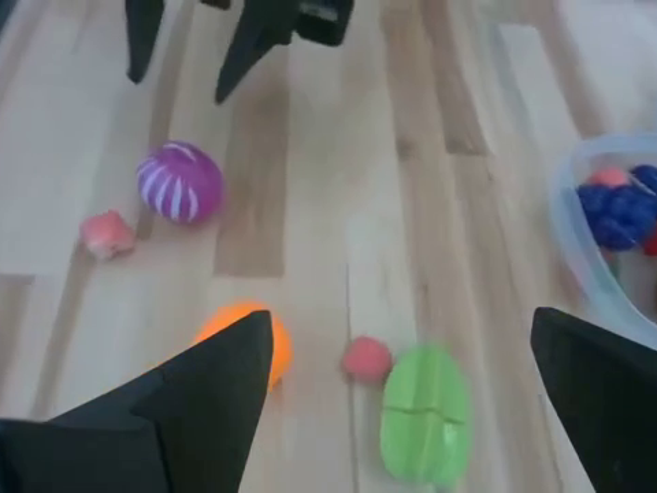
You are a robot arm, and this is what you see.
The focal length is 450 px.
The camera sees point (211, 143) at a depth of 0.346 m.
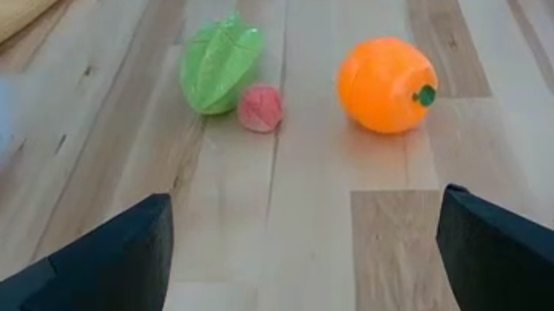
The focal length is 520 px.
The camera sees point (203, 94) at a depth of 0.319 m.
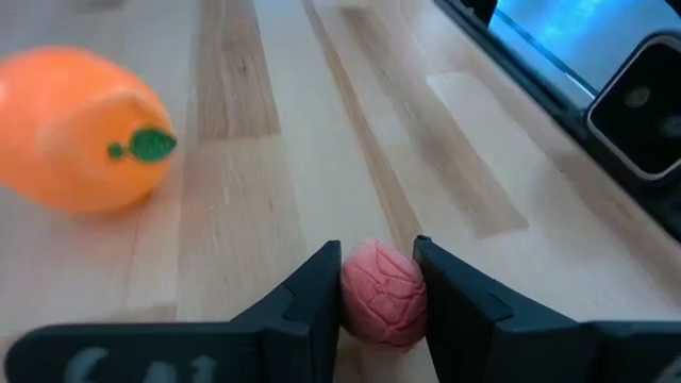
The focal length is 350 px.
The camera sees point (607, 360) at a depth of 0.036 m.
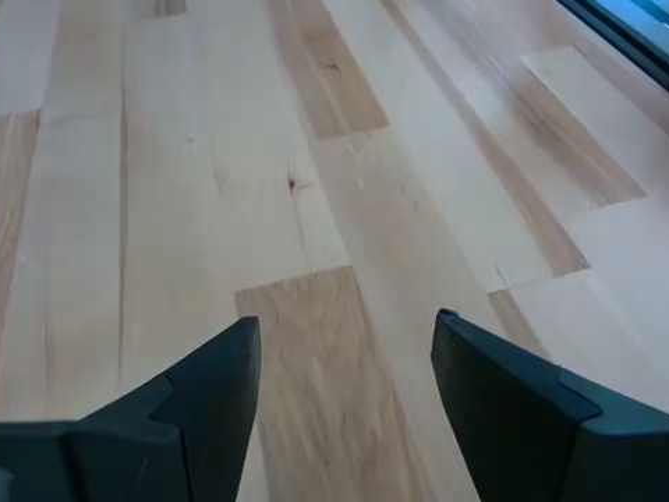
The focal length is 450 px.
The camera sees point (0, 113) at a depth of 0.243 m.
